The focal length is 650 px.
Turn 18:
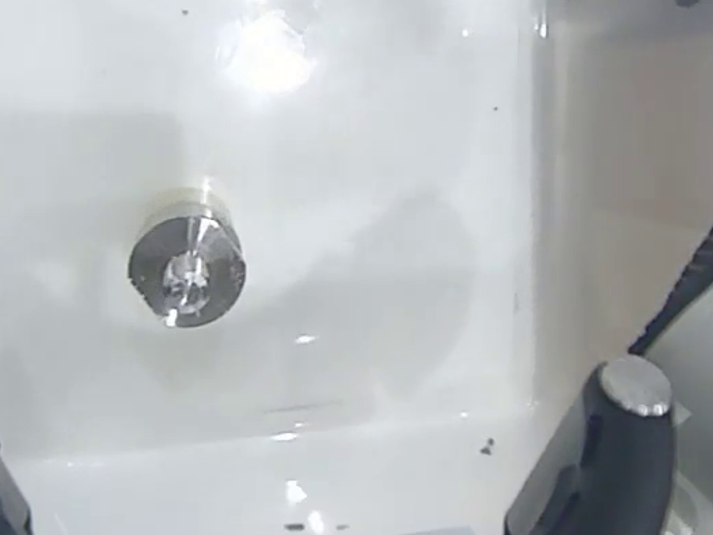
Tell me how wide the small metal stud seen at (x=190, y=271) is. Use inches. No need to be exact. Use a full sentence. The small metal stud seen at (x=190, y=271) is roughly 1 inch across.
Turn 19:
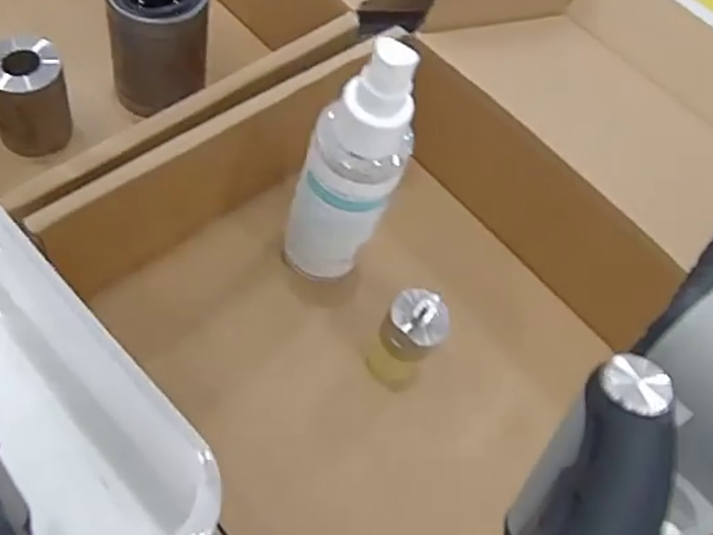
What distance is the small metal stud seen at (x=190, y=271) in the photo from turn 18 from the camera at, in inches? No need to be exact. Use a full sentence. The small metal stud seen at (x=190, y=271) in the photo from turn 18 sits 5 inches from the camera.
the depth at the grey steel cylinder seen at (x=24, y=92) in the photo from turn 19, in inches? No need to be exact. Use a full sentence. In camera coordinates, the grey steel cylinder seen at (x=24, y=92) in the photo from turn 19 has a depth of 12 inches.
